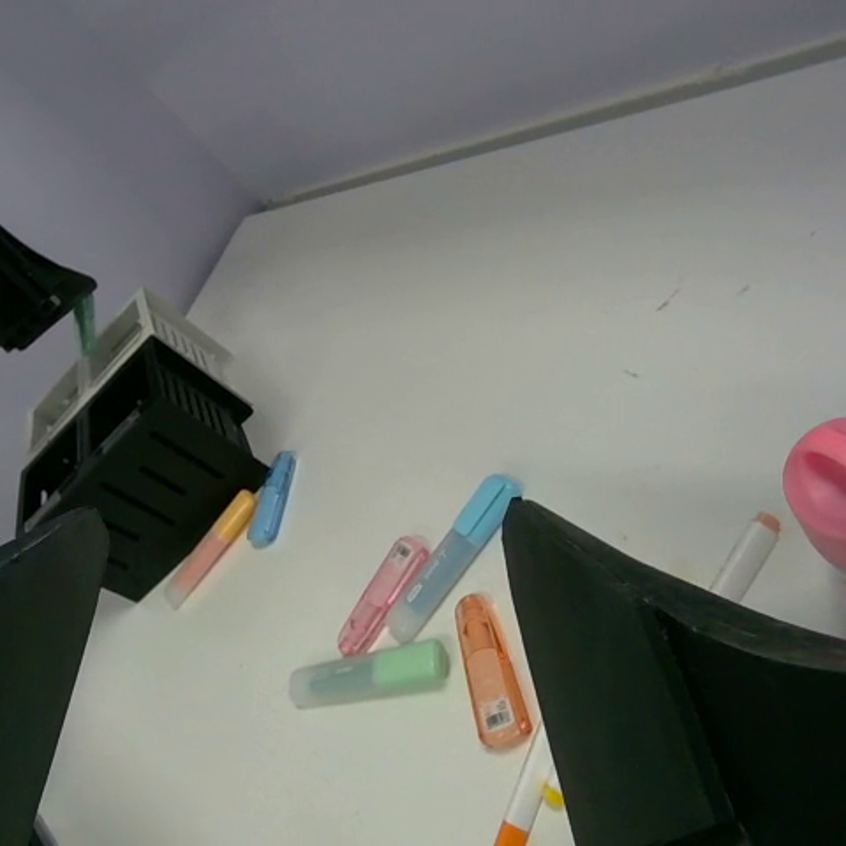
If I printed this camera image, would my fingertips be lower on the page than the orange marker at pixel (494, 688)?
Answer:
No.
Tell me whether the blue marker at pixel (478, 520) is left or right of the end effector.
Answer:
From what I can see, right.
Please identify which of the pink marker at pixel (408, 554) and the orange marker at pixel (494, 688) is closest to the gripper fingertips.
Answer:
The answer is the orange marker.
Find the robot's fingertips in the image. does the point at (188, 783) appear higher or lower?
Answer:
The point at (188, 783) is lower in the image.
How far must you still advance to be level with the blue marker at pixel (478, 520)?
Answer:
Estimated 14.4 cm.
